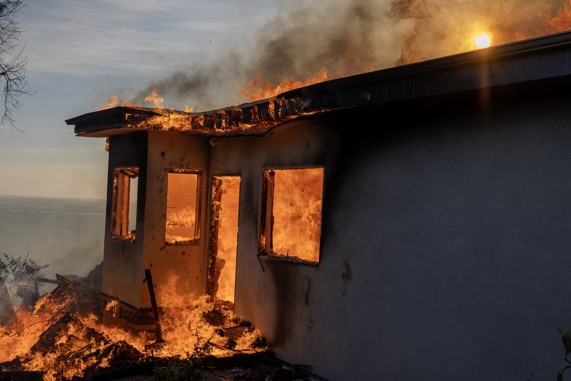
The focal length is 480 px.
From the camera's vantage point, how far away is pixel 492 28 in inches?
685

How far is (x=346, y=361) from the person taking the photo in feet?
20.6

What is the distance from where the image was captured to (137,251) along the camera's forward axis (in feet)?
31.3

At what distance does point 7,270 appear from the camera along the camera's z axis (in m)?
21.6

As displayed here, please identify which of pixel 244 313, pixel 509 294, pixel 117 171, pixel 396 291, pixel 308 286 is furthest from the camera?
pixel 117 171

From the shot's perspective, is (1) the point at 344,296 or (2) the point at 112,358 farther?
(2) the point at 112,358

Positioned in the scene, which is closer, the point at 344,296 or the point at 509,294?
the point at 509,294

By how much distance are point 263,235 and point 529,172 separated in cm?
461

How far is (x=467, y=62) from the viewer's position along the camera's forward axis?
170 inches

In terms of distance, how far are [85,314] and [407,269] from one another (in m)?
8.28

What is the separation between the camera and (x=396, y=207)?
5.76 meters

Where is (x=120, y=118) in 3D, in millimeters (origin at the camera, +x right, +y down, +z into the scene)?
(-3077, -1343, 8784)

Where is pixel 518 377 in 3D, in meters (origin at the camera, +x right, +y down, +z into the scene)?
(2.12, 1.70, 4.43)

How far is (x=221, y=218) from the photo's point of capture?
11.5 metres

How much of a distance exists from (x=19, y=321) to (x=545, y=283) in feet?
41.5

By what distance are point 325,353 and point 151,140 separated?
5.30 meters

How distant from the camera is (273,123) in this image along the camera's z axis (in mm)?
6908

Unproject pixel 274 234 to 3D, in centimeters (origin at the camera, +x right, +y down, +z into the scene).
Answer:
(-22, 87, 940)

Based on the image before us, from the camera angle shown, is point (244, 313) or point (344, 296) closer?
point (344, 296)

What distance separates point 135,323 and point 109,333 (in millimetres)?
734

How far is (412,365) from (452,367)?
0.54m

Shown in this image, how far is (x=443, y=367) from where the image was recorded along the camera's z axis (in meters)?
5.06

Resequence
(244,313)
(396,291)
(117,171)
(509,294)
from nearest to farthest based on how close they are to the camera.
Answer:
(509,294) < (396,291) < (244,313) < (117,171)
